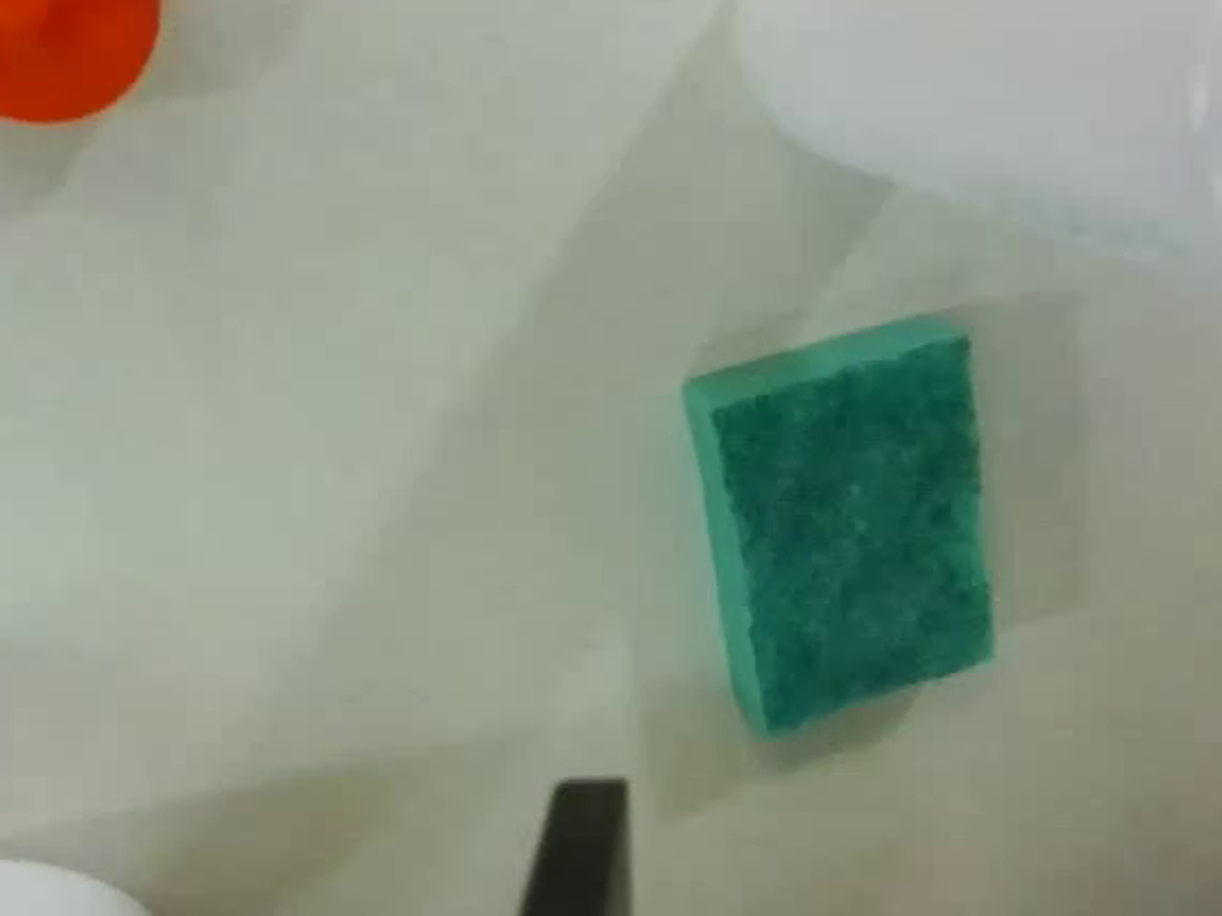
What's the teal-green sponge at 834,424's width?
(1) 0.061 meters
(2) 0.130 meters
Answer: (1)
